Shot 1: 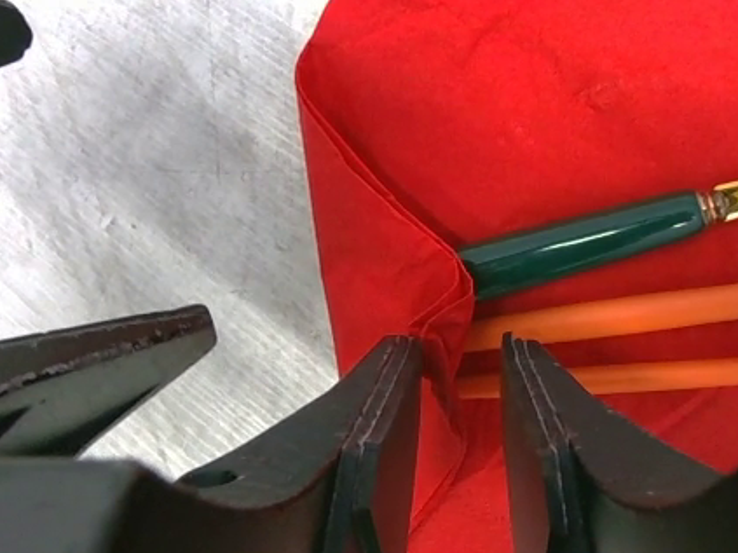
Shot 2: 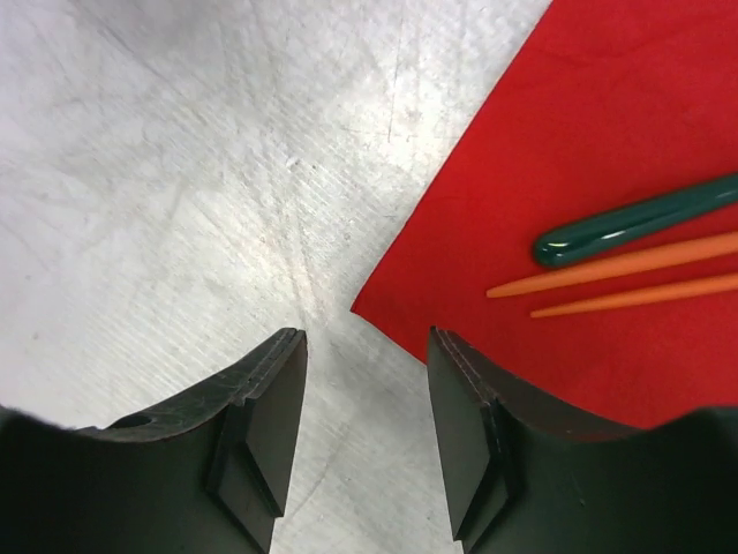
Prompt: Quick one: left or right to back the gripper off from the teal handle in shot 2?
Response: Left.

